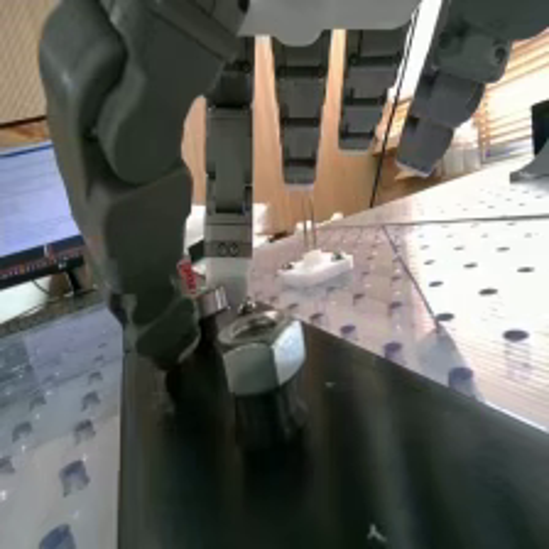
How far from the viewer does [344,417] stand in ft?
0.248

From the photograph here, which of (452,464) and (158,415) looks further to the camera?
(158,415)

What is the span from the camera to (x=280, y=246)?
40.3 centimetres

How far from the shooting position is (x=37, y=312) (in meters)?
0.864

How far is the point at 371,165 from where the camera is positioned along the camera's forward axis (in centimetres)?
320.5

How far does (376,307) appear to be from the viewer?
14.6cm

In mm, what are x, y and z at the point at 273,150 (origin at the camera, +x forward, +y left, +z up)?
(2707, 38, 744)

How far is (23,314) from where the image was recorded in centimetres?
95.4

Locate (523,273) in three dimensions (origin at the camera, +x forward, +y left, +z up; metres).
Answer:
(0.136, -0.101, 0.000)

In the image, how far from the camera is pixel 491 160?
8.374 feet

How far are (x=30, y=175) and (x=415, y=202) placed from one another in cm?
95.2

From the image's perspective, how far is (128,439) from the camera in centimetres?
9.0

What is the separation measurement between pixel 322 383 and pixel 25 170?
106.3 centimetres

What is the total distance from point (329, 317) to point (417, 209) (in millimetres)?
279

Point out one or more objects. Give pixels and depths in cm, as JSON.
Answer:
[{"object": "metal hex nut", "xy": [263, 351], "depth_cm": 6.9}]

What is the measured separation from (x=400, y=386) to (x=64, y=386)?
0.158m

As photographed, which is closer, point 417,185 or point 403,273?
point 403,273
